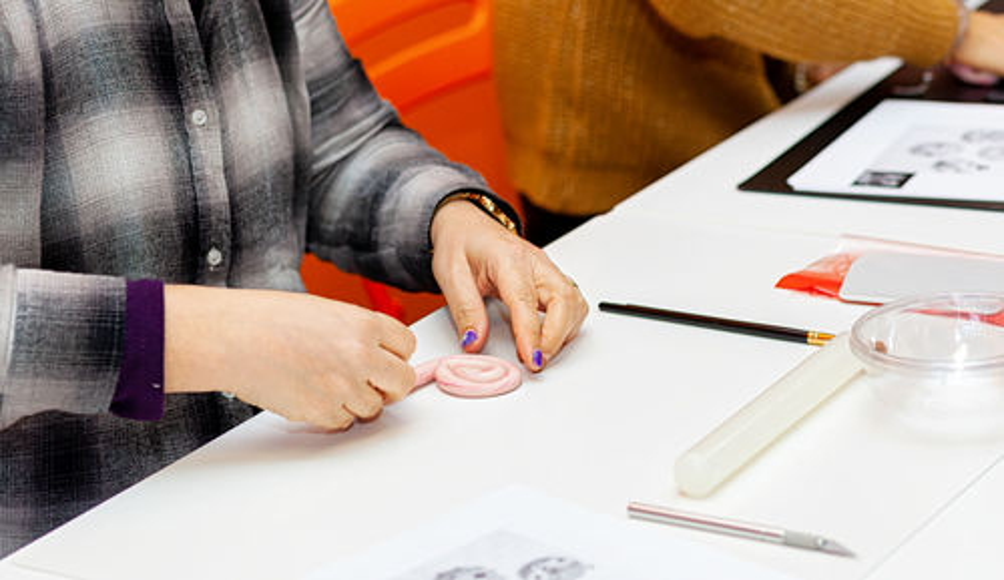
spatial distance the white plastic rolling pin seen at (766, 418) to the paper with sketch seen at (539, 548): 0.6 ft
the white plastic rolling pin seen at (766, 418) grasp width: 0.1 ft
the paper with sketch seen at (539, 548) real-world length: 0.9 ft
